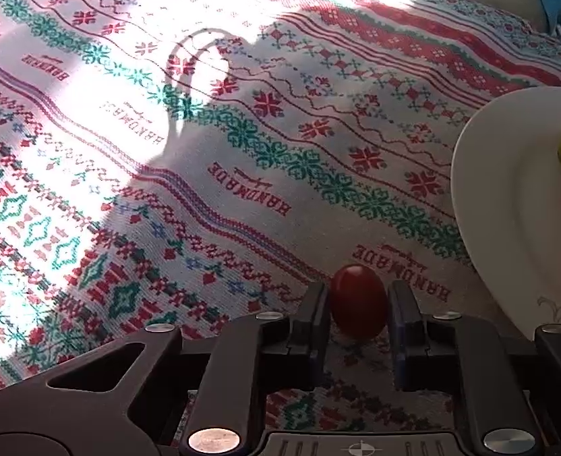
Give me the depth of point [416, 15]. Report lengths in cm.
Around 29.9 centimetres.
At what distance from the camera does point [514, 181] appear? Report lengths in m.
Maybe 0.212 metres.
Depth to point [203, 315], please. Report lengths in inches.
6.8 inches from the camera.
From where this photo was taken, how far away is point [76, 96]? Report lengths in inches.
It's roughly 9.1 inches from the lens.
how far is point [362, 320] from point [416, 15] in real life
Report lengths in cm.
23.6 centimetres or so.
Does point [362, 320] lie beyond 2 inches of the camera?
Yes.
